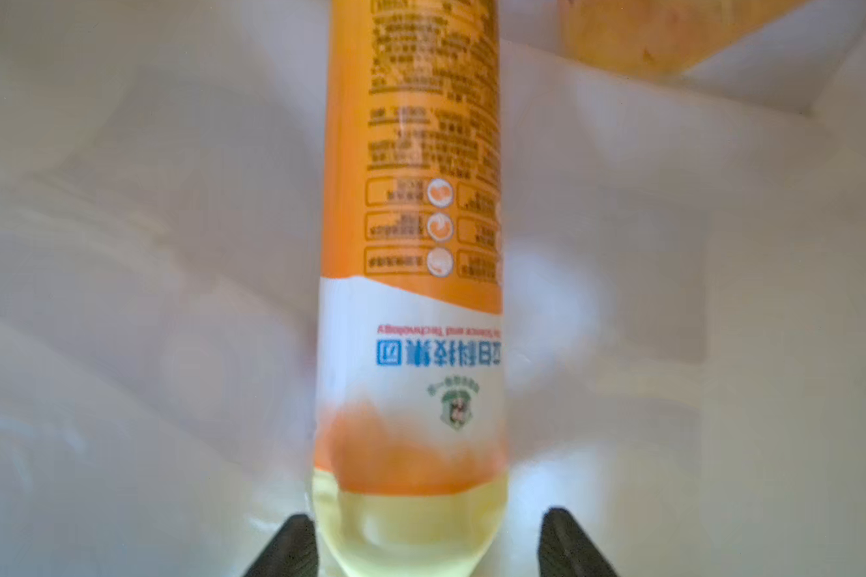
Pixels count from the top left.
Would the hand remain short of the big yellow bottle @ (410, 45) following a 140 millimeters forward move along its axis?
nope
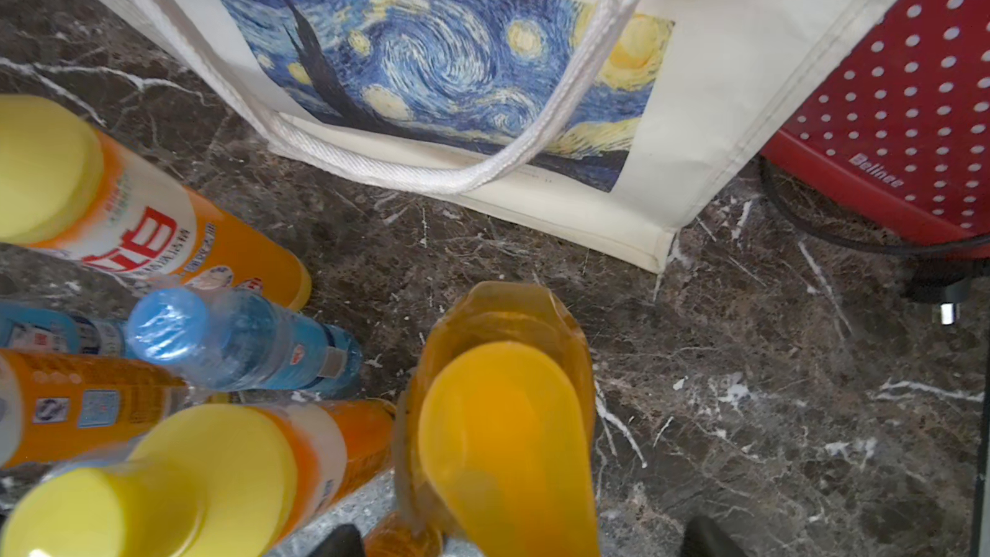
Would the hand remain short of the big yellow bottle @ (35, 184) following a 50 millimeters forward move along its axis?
yep
